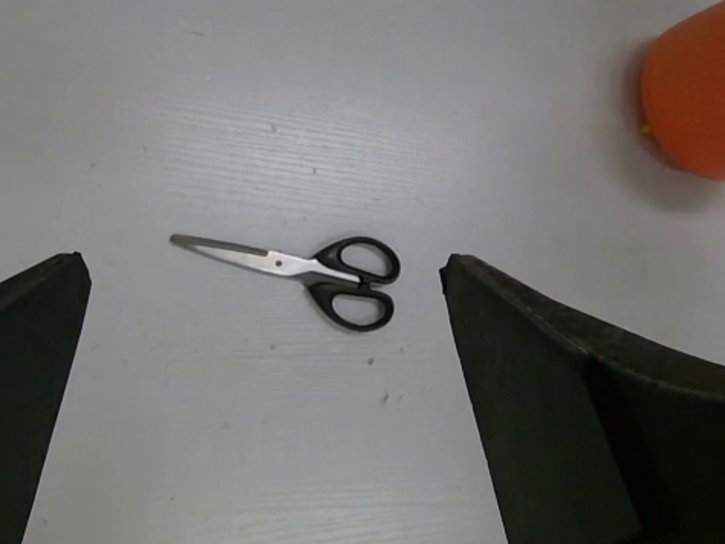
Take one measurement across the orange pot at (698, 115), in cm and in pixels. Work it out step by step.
Physical size ≈ 13.3 cm
Opposite edges: (694, 15), (714, 178)
Size in the image = √((714 - 694)² + (178 - 15)²) = 164 px
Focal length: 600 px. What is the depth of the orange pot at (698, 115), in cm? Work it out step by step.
Depth = focal length × physical size / size in the image = 600 × 13.3 / 164 = 48.7 cm
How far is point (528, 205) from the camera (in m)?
0.47
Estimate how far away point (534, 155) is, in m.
0.48
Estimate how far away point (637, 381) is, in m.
0.07
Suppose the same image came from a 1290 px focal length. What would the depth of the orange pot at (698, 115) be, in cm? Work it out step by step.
Depth = focal length × physical size / size in the image = 1290 × 13.3 / 164 = 104.6 cm
